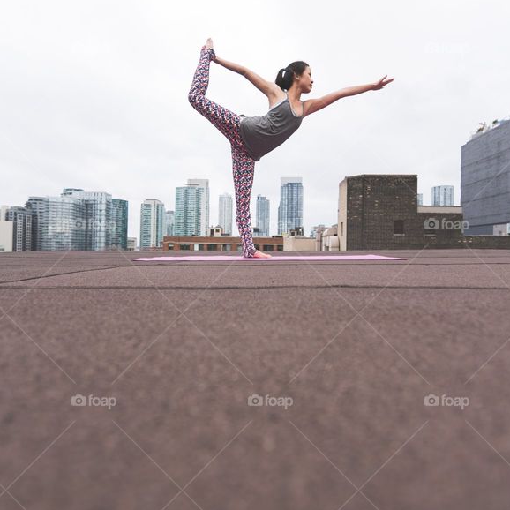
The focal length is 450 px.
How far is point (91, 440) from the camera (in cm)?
75.0
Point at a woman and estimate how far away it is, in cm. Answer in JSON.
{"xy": [263, 126], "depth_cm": 241.6}
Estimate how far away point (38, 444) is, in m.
0.745
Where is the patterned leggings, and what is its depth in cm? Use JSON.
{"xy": [235, 143], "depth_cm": 254.9}
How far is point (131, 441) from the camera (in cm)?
74.7
